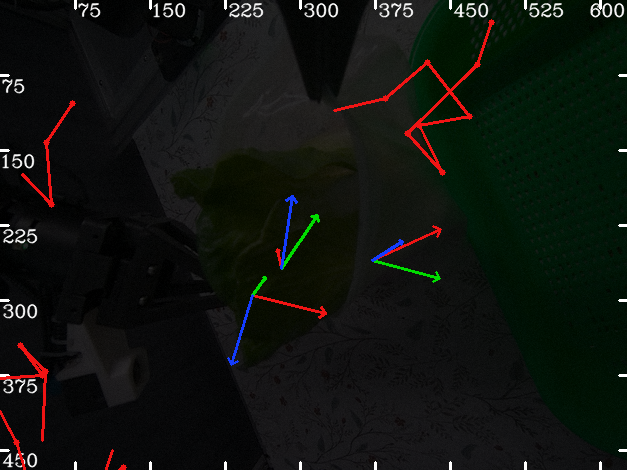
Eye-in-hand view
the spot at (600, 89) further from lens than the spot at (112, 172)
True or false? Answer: False
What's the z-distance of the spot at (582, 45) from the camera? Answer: 230 millimeters or so.
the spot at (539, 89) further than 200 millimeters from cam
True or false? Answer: True
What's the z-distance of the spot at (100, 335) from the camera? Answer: The depth is 206 millimeters.
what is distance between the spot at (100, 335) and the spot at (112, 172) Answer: Approximately 486 millimeters.
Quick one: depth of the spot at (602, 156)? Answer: Somewhere near 236 millimeters.
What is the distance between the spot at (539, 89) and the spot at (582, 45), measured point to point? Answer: Estimated: 42 millimeters.
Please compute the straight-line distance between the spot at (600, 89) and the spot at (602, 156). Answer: approx 57 millimeters
